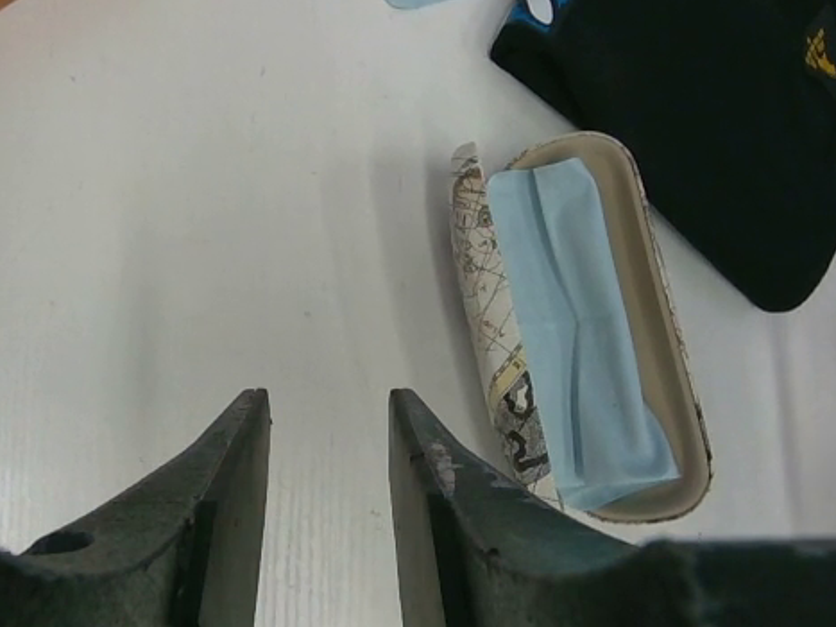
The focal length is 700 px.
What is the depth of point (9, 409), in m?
0.230
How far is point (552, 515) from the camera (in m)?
0.083
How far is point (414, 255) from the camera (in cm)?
29.2
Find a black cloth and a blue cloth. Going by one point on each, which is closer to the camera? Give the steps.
Black cloth: at (716, 36), depth ≈ 34.7 cm
Blue cloth: at (609, 450), depth ≈ 27.4 cm
Compare the depths: 27.4 < 34.7
Closer to the camera: blue cloth
